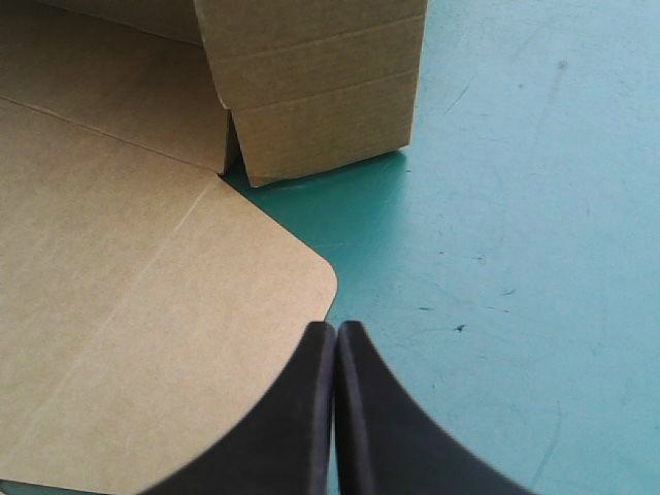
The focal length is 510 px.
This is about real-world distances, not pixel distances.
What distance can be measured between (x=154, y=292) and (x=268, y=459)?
0.21 m

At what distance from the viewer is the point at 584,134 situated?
32.0 cm

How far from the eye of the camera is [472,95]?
13.46 inches

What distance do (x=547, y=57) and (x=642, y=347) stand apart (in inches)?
8.29

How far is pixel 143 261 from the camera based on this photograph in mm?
270

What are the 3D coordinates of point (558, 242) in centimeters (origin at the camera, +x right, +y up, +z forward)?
(12.4, -1.0, 27.7)

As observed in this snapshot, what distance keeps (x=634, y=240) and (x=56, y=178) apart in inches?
12.89

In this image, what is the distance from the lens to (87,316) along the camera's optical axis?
0.834 ft

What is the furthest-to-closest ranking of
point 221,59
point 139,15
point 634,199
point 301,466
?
point 139,15 > point 634,199 > point 221,59 > point 301,466

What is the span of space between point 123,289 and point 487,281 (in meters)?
0.19

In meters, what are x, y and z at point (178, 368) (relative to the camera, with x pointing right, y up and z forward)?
(-0.070, -0.068, 0.239)

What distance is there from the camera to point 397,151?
316mm

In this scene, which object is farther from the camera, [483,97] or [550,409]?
[483,97]

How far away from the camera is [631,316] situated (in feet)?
0.83

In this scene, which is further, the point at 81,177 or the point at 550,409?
the point at 81,177

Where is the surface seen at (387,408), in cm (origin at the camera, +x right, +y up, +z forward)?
(0.9, -3.0, 8.2)

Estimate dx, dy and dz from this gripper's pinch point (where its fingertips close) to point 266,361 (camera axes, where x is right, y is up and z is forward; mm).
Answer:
(-30, -32, 116)

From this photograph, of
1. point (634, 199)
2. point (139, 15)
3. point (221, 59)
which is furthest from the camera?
point (139, 15)

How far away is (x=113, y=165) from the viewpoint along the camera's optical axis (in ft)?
1.01

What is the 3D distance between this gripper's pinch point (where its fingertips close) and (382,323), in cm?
13.4

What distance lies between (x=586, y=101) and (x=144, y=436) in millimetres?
322

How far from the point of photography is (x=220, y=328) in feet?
0.81

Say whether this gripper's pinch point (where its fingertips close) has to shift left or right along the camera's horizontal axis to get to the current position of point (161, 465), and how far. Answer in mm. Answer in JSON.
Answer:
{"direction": "left", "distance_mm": 72}

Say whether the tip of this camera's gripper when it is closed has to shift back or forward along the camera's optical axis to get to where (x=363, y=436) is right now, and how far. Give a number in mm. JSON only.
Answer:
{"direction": "back", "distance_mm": 49}

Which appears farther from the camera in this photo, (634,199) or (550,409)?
(634,199)

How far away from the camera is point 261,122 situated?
257mm

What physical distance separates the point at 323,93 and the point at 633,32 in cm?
26.6
